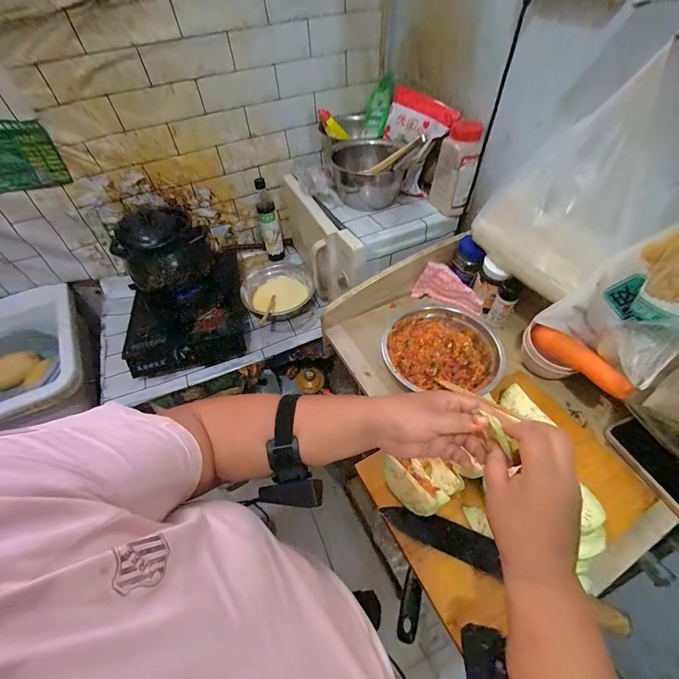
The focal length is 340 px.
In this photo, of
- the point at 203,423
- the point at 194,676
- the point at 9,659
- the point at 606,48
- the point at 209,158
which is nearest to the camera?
the point at 9,659

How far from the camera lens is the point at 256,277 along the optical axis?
3.335 ft

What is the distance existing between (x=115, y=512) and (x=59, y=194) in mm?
910

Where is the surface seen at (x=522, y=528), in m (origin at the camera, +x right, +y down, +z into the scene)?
(0.158, 0.163, 0.294)

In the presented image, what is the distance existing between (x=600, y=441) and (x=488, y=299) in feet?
1.04

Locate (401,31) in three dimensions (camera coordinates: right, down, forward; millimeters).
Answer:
(161, -795, 883)

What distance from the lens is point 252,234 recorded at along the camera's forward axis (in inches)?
44.53

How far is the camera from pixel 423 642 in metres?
1.12

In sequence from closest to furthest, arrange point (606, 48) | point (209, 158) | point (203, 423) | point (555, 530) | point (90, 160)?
point (555, 530) → point (203, 423) → point (606, 48) → point (90, 160) → point (209, 158)

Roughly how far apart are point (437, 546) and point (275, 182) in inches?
39.95

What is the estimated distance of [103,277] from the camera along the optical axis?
0.99 meters

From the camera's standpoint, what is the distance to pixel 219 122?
2.893ft

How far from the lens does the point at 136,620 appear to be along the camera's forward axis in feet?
0.64

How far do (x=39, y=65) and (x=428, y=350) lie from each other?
92.6cm

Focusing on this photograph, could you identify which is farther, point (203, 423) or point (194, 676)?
point (203, 423)

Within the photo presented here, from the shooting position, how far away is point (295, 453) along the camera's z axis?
0.39 m

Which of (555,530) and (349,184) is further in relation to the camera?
(349,184)

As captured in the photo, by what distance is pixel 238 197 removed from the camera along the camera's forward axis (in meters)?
1.01

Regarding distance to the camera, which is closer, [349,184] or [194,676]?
[194,676]

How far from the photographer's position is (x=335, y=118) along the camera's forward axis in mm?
968

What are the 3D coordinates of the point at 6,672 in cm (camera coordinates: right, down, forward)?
(-13.7, 13.7, 14.1)

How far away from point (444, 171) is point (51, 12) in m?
0.79

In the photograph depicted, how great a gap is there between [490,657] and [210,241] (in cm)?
109.4
